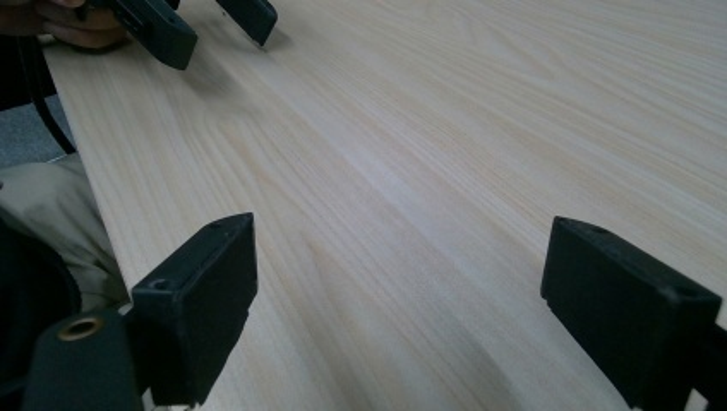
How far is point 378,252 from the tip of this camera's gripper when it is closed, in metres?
0.037

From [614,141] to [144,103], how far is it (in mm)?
254

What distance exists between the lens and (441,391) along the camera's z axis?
0.115m

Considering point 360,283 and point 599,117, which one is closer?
point 360,283

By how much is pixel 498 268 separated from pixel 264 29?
0.203 m

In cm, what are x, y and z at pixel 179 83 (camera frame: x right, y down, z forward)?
(-11.4, -7.6, 23.0)

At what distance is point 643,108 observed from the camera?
0.192m

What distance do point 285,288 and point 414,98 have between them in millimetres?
127

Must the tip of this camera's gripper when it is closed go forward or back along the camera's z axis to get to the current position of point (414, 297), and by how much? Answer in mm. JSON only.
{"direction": "forward", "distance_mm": 23}

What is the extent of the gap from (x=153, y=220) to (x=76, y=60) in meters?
0.171

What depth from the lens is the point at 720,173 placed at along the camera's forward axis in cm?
16.2

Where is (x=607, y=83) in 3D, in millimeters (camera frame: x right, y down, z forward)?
(137, -68, 207)

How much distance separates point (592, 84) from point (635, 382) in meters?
0.187

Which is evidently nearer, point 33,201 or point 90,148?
point 90,148

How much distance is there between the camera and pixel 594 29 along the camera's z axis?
243mm

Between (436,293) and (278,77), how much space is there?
0.163 metres

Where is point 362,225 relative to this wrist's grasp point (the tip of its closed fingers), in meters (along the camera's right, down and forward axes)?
(-0.009, 0.002, 0.043)

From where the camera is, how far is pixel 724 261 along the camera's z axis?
5.37 inches

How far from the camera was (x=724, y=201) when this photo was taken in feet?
0.502

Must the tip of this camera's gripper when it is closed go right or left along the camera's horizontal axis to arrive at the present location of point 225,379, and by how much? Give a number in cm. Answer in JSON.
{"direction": "left", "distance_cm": 5.3}

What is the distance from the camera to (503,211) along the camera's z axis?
0.156 metres

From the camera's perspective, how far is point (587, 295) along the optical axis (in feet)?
0.272

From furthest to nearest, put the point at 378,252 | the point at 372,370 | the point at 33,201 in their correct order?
the point at 33,201 → the point at 378,252 → the point at 372,370

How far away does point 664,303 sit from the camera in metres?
0.064

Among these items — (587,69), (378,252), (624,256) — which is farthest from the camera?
(587,69)

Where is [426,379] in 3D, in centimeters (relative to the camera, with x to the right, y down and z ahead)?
(2.0, 5.5, 11.8)

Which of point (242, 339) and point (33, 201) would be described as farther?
point (33, 201)
